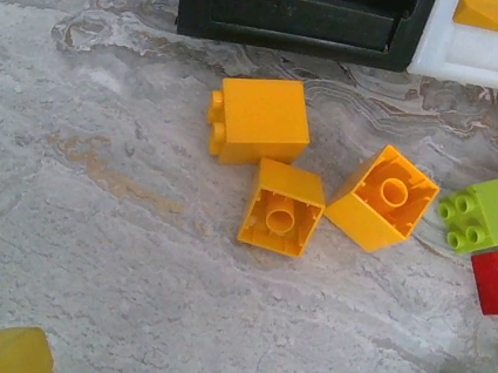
Q: In the robot's wrist image, does the tool tip move up or down to aim at the black bin seen at column 297, row 18?
A: Up.
Q: If the hand keeps moving straight where it points, how far until the fingertips are level with the black bin seen at column 297, row 18?
A: 6.5 in.
Q: how much left or right till im lined up with the black bin seen at column 297, row 18
A: Right: 0.4 in.
